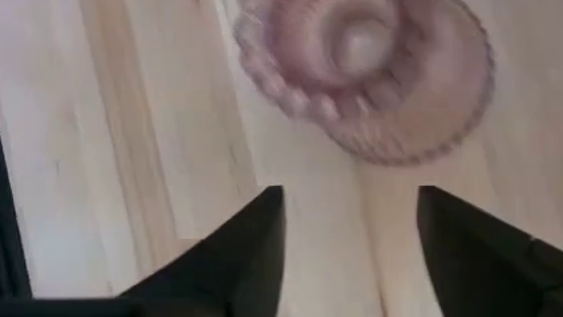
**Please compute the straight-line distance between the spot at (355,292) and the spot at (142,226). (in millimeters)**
102

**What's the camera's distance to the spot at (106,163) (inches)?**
8.3

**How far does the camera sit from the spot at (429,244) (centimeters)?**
9.7

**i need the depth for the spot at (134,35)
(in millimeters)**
202

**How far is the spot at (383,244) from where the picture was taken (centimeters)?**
16.0

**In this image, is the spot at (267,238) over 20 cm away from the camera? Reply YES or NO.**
NO

